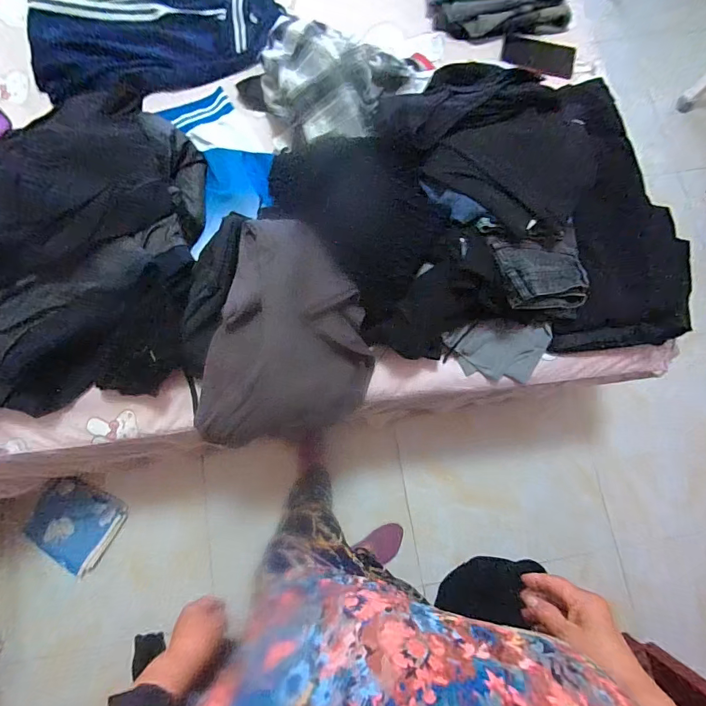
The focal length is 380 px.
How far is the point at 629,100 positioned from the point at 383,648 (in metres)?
2.268

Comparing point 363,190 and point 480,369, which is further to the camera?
point 480,369

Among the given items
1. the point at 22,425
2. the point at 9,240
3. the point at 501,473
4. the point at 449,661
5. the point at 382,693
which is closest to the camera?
the point at 382,693

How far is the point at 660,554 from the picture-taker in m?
1.220

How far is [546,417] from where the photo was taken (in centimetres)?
114.5

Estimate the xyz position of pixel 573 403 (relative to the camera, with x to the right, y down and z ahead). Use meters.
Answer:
(0.679, 0.157, 1.161)

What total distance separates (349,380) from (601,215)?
0.577 meters

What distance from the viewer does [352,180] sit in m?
0.659

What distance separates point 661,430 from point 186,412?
1.433m

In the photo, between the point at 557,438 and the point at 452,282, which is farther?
the point at 557,438

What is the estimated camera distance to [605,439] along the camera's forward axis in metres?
1.221

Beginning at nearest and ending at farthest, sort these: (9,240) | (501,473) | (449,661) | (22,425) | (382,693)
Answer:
(382,693), (449,661), (9,240), (22,425), (501,473)

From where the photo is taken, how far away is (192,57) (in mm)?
803

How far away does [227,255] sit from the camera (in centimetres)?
66.6

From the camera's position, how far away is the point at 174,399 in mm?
721

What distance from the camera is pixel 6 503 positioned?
3.332ft

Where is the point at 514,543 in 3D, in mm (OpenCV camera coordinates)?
(481, 568, 1125)

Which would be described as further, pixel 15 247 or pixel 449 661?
pixel 15 247

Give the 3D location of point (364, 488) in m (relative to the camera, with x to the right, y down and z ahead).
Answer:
(0.037, 0.418, 1.165)

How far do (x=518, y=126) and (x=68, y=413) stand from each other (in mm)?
956

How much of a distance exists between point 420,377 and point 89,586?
1141 mm

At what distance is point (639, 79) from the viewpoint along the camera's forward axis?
161.3 centimetres

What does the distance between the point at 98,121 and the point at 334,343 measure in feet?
1.973
